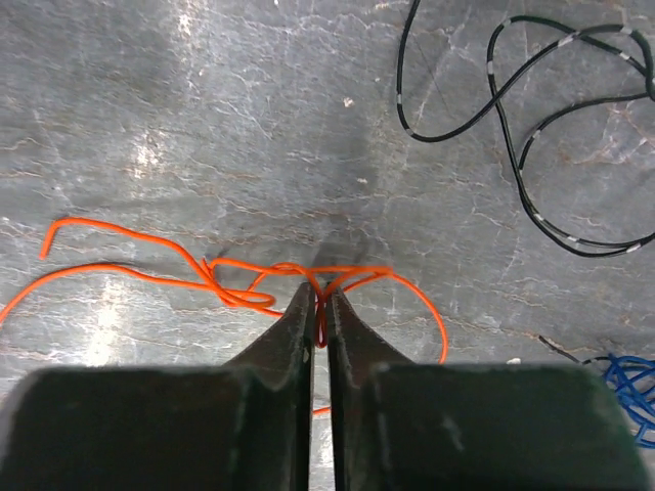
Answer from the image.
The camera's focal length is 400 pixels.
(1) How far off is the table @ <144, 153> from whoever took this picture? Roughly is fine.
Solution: The table @ <144, 153> sits about 128 millimetres away.
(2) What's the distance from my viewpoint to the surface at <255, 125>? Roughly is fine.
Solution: About 126 millimetres from the camera.
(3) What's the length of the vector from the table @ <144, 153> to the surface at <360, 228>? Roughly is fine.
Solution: About 76 millimetres, straight-line.
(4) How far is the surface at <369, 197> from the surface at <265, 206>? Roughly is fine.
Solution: approx 36 millimetres
